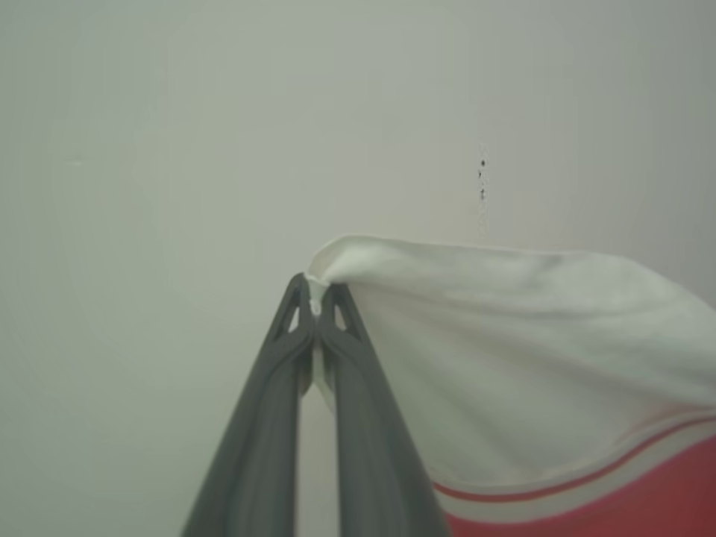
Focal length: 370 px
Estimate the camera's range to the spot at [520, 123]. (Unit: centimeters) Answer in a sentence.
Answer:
The spot at [520, 123] sits 40 cm from the camera.
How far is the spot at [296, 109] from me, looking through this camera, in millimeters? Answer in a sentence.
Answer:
The depth of the spot at [296, 109] is 392 mm.
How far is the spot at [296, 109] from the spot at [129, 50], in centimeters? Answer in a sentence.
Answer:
The vector from the spot at [296, 109] to the spot at [129, 50] has a length of 19 cm.
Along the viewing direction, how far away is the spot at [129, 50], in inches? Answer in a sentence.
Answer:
Looking through the camera, the spot at [129, 50] is about 14 in away.
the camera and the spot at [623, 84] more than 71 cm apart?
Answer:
no
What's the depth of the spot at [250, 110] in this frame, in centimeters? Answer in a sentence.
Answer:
Seen from the camera, the spot at [250, 110] lies at a depth of 38 cm.
